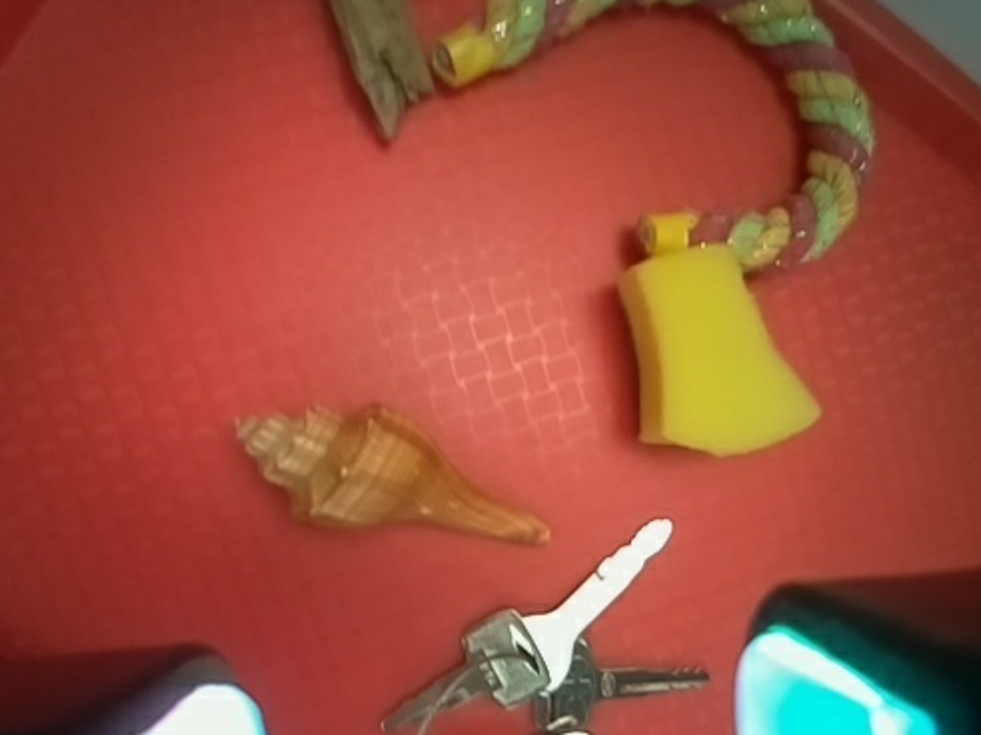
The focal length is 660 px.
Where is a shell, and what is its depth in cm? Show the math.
Position in the image: (368, 468)
Opposite edges: (390, 519), (399, 414)
Size in the image = sqrt((399 - 390)^2 + (519 - 414)^2) = 105 px
Real size: about 2.6 cm
Depth = focal length * real size / size in the image = 660 * 2.6 / 105 = 16.3 cm
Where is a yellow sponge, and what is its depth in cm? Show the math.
Position in the image: (724, 394)
Opposite edges: (705, 248), (734, 454)
Size in the image = sqrt((734 - 705)^2 + (454 - 248)^2) = 208 px
Real size: about 5.2 cm
Depth = focal length * real size / size in the image = 660 * 5.2 / 208 = 16.5 cm
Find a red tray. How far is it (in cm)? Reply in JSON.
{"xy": [168, 238], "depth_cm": 16.7}
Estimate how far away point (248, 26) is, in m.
0.17
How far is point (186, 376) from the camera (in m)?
0.17
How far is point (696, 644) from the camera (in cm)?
20.0
